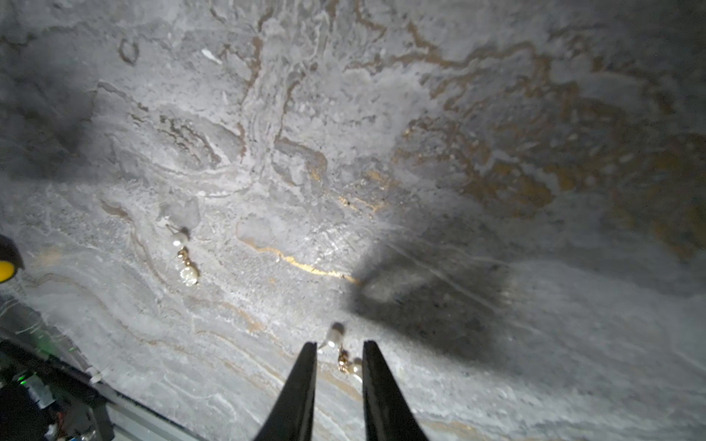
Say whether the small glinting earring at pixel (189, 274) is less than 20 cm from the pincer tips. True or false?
true
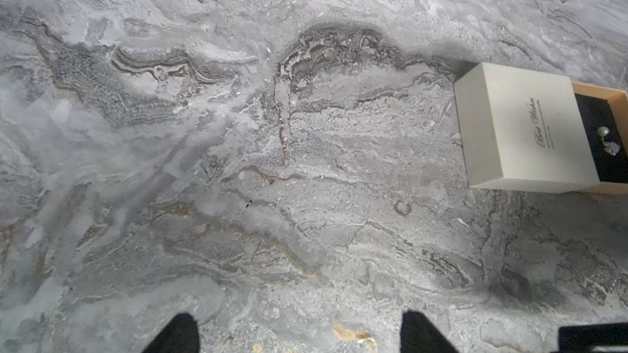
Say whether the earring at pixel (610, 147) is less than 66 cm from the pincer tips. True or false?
true
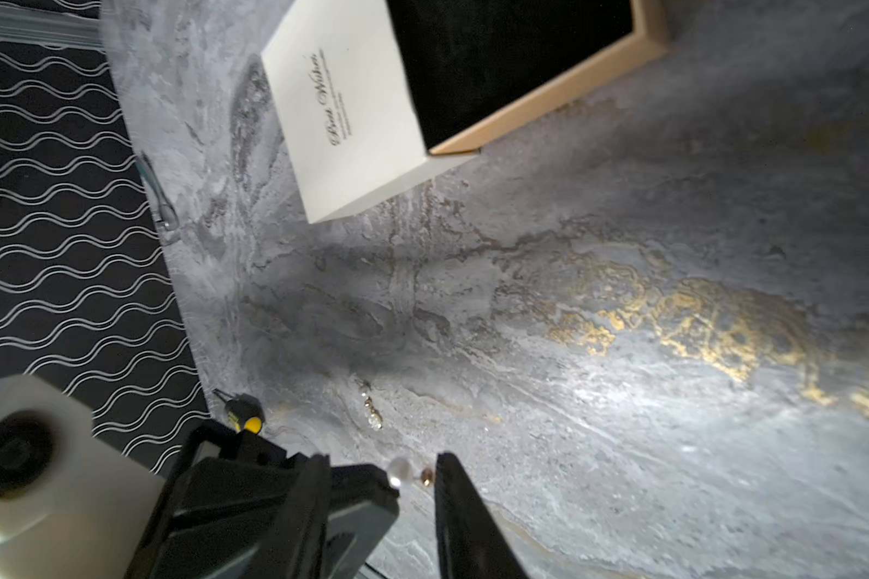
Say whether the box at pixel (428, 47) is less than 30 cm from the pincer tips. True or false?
true
